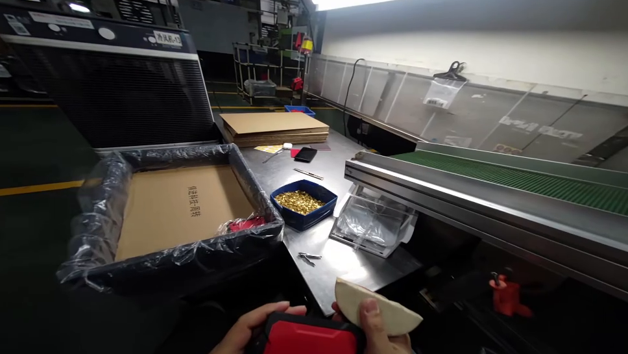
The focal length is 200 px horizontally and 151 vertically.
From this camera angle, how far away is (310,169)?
866 millimetres

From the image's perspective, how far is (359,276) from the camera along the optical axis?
0.463 metres

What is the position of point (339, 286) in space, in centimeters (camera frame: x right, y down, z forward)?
(3.0, 17.1, 23.2)

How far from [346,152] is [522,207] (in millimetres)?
787

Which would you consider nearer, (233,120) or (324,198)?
(324,198)

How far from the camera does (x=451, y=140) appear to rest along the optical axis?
0.764 m

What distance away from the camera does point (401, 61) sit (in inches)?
35.15

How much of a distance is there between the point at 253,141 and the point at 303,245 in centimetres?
68.9

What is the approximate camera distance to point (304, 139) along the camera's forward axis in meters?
1.088

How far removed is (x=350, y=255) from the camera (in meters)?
0.518

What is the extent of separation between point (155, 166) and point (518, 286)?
102.4cm

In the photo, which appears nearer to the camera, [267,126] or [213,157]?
[213,157]

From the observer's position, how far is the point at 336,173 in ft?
2.774

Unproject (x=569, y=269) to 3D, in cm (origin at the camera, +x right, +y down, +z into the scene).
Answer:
(36.1, 17.3, 26.9)

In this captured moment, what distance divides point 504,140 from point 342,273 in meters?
0.720

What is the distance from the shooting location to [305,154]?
98.6 cm

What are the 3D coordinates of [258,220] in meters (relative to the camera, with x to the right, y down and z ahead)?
(-0.151, 0.158, 0.556)

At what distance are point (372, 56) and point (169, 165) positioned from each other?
3.527ft

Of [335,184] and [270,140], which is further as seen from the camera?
[270,140]

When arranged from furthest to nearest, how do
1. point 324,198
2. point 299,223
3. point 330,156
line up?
point 330,156, point 324,198, point 299,223

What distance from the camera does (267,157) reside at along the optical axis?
93.1 centimetres

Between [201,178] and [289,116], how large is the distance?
0.657 metres

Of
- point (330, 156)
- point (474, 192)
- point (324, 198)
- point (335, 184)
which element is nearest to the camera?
point (474, 192)
